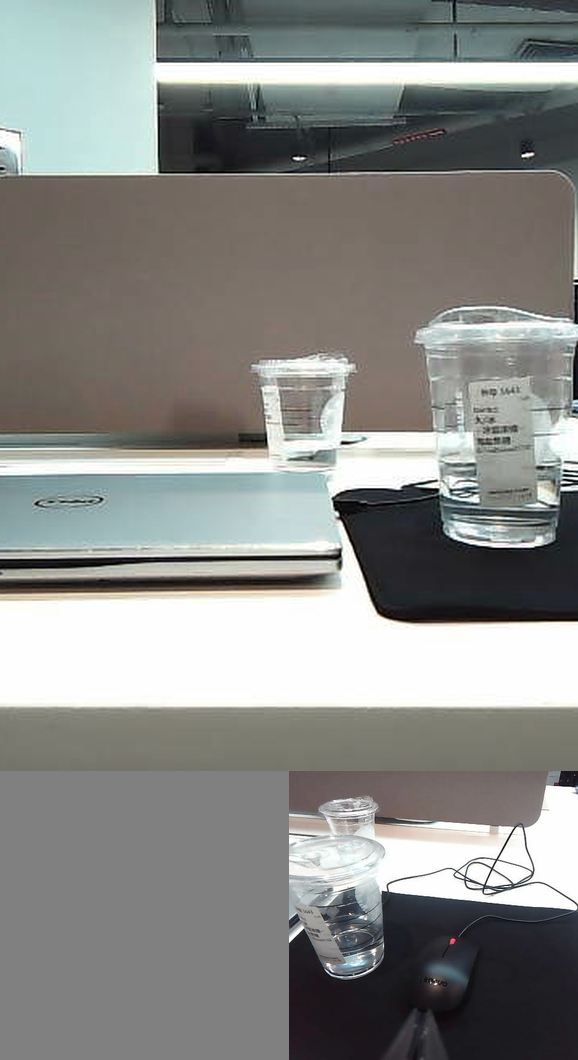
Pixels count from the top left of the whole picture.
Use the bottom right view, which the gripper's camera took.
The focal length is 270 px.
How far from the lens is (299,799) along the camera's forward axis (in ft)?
2.501

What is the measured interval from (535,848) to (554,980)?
38.9 cm

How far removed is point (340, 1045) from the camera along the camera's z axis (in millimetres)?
231

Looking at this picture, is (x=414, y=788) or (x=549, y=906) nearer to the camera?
(x=549, y=906)

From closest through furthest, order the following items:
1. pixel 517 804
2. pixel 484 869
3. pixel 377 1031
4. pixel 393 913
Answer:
pixel 377 1031
pixel 393 913
pixel 484 869
pixel 517 804

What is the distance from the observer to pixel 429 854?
0.570m

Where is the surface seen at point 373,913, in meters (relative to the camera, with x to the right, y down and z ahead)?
(-0.057, -0.002, 0.266)

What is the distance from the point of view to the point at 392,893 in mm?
434

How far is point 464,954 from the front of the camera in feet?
0.941

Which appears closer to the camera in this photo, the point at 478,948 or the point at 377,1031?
the point at 377,1031

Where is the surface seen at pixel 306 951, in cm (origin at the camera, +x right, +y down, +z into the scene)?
(-14.5, 4.2, 32.5)

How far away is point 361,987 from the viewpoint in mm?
280

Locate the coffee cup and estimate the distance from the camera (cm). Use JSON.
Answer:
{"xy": [338, 904], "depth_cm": 23.6}

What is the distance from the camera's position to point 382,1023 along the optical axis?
246mm

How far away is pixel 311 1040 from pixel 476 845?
0.502 m

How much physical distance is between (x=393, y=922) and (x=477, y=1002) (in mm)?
162

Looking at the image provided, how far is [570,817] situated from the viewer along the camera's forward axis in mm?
799

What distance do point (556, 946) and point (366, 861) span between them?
23.8cm
